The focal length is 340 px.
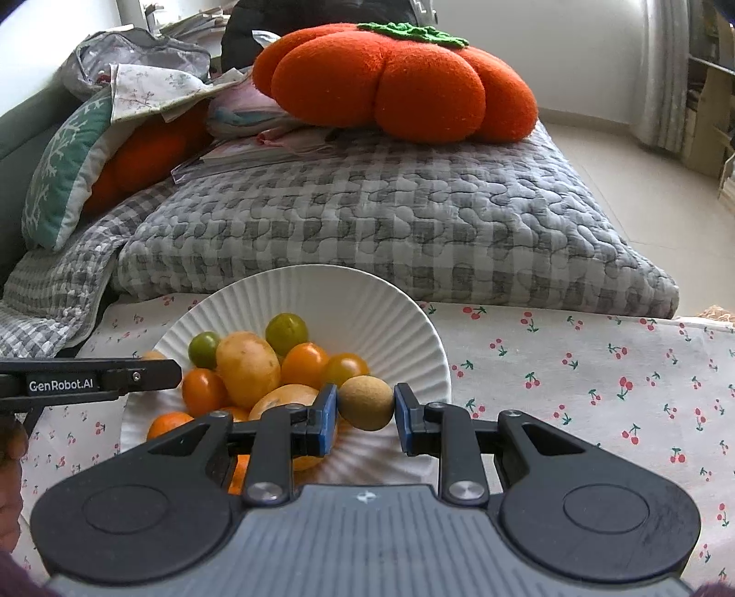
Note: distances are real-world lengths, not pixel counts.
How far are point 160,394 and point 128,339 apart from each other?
138 millimetres

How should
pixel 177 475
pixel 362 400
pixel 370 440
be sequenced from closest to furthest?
pixel 177 475 < pixel 362 400 < pixel 370 440

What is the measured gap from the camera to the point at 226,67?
75.6cm

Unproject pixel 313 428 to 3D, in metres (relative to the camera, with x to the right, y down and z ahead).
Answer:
(-0.015, 0.034, 0.096)

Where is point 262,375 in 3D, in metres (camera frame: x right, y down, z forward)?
(-0.060, 0.037, 0.191)

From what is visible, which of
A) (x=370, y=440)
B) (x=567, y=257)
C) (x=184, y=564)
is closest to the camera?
(x=184, y=564)

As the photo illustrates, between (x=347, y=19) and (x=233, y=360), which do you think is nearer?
(x=233, y=360)

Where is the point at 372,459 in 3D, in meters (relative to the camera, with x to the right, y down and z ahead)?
(0.004, 0.074, 0.160)

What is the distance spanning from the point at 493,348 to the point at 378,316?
8.3 cm

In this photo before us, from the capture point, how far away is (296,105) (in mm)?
306

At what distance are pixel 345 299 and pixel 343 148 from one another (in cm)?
21.4

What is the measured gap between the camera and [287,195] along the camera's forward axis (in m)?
0.301

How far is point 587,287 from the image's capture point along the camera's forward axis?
0.224 metres

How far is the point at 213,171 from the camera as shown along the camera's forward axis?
0.390 metres

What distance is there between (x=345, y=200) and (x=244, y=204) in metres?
0.104

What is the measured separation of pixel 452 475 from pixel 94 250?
0.460 m

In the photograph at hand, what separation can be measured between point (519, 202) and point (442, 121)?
11.4cm

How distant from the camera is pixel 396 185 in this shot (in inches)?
10.84

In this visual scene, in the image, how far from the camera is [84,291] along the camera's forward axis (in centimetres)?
31.3

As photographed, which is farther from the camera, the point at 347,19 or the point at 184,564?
the point at 347,19

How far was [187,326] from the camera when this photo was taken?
0.783 feet

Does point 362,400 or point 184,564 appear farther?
point 362,400

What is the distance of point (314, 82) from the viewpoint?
0.279 m
